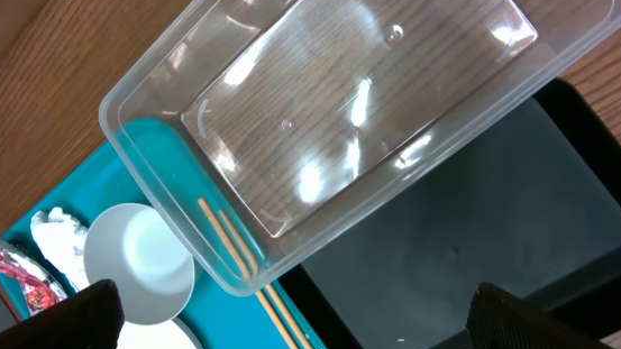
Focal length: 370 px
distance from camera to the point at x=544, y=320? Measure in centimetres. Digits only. 7.3
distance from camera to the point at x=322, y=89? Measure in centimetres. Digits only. 32.9
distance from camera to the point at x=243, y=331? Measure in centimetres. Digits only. 37.3
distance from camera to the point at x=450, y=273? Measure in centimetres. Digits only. 32.7
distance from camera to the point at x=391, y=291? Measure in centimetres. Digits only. 33.9
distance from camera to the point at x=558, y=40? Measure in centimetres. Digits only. 28.1
